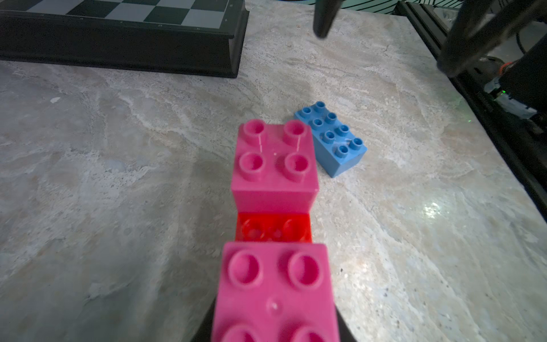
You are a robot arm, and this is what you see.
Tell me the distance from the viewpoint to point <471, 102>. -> That's 23.0 centimetres.
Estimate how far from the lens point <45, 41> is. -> Looks like 20.6 centimetres.
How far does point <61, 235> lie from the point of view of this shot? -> Its depth is about 12.4 centimetres.
